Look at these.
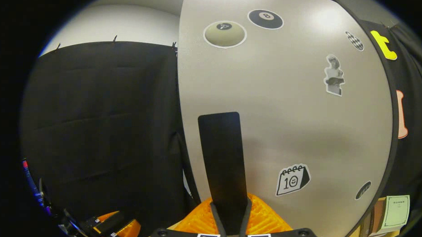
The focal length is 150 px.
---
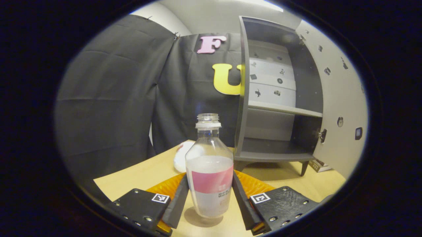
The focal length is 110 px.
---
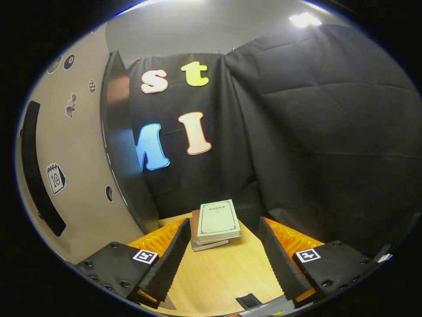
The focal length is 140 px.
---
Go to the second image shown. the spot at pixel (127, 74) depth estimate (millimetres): 582
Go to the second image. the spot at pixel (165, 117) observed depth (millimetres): 932
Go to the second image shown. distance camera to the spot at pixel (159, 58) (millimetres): 846
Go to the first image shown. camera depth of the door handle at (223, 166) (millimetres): 101
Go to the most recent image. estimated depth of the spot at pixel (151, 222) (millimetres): 451
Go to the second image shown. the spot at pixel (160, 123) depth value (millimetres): 943
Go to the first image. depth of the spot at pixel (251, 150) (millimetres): 136
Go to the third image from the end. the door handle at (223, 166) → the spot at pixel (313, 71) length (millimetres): 154
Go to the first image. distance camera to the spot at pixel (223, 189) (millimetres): 101
